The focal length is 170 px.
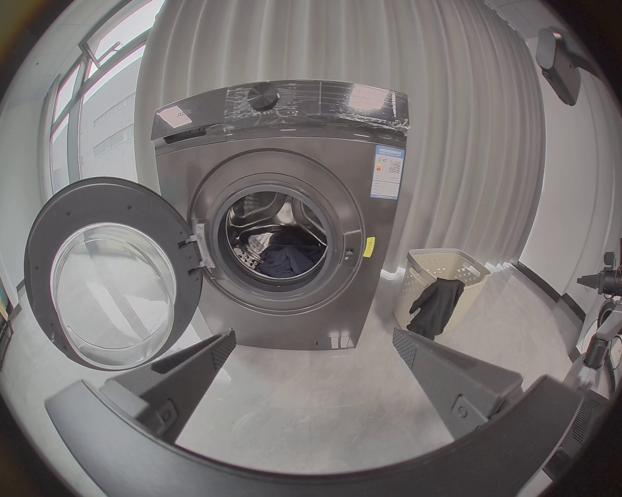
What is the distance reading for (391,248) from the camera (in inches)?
41.09

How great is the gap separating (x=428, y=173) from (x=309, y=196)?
0.926 metres

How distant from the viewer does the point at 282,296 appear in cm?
47.7

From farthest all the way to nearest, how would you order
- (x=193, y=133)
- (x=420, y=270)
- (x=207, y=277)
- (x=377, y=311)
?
(x=377, y=311) → (x=420, y=270) → (x=207, y=277) → (x=193, y=133)

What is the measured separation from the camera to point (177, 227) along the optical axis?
12.51 inches

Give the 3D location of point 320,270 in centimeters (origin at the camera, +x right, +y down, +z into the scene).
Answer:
(2.7, 6.1, 43.9)

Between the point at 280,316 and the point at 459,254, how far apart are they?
91.1 centimetres

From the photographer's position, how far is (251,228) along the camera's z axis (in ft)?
2.304

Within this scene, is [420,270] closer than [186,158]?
No

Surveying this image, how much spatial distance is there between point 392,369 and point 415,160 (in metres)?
1.020

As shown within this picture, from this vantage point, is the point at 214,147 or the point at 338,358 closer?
the point at 214,147

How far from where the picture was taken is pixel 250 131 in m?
0.280

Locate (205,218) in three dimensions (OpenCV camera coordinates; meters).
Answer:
(-0.261, -0.072, 0.376)

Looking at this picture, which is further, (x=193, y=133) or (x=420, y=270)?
(x=420, y=270)

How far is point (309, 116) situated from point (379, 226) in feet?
0.910

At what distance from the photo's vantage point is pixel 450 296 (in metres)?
0.457

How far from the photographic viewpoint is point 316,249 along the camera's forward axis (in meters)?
0.646

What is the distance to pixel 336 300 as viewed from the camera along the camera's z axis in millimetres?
479

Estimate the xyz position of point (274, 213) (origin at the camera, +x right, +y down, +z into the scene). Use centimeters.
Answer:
(-14.4, -14.0, 66.0)

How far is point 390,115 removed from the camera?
0.258 m

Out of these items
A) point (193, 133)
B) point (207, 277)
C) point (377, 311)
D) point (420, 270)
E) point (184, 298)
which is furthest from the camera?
point (377, 311)

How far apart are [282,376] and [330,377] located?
0.178 metres

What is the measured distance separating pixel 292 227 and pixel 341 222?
34.8 centimetres
